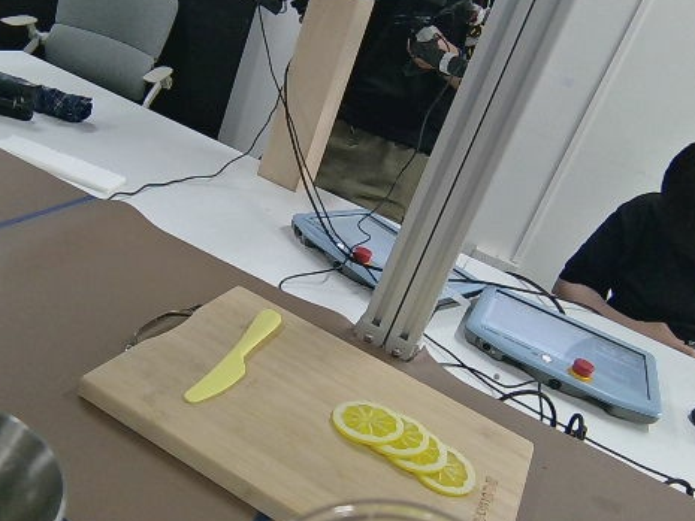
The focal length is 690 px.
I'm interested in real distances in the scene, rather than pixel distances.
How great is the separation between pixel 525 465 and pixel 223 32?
228.1 cm

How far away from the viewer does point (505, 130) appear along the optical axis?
2.053ft

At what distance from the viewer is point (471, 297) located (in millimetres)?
1203

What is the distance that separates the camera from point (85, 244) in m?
0.723

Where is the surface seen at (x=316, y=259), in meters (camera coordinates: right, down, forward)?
(-0.052, -0.002, 1.139)

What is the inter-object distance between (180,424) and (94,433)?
6.0cm

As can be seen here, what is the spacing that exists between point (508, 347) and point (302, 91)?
25.33 inches

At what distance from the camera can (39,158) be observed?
3.652 ft

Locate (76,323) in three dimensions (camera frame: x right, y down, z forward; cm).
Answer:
(-23.7, 5.5, 59.6)

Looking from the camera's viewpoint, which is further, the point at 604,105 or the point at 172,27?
the point at 172,27

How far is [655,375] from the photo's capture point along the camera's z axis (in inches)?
43.20

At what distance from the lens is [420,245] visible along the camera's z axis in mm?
677

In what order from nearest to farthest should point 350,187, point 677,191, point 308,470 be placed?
point 308,470 < point 677,191 < point 350,187

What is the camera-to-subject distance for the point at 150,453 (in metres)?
0.490

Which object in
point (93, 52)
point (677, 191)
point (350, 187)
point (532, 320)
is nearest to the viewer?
point (532, 320)

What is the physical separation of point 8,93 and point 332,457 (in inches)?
40.52

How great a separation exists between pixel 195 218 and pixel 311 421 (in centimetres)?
63.9

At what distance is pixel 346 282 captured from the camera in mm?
1091

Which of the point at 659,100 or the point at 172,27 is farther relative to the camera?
the point at 172,27

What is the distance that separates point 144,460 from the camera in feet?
1.575

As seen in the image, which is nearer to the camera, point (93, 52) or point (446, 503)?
point (446, 503)

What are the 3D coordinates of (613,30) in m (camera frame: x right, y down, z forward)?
(0.868, -0.753, 2.311)

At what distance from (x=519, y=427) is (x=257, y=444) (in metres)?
0.298
